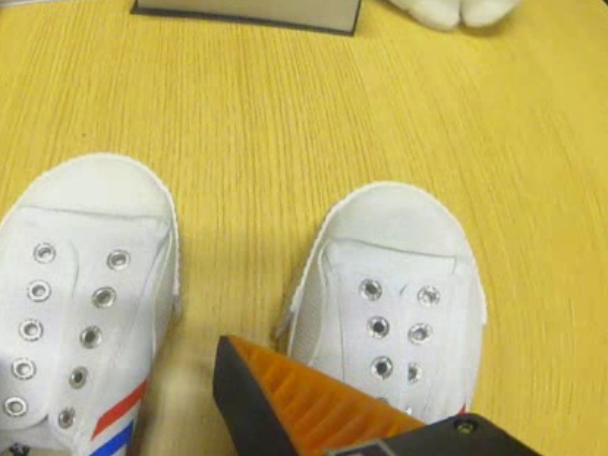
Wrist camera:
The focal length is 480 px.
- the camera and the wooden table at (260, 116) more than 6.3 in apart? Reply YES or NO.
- YES
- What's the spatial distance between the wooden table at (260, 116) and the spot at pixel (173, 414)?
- 7.6 in
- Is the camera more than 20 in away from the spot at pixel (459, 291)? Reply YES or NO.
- NO
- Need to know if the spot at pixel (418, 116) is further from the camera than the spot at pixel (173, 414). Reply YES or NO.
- YES
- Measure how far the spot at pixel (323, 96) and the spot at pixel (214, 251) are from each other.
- 5.3 in
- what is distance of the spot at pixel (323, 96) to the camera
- 11.7 in
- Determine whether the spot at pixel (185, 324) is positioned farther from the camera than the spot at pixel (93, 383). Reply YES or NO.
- YES
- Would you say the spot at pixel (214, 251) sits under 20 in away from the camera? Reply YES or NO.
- YES
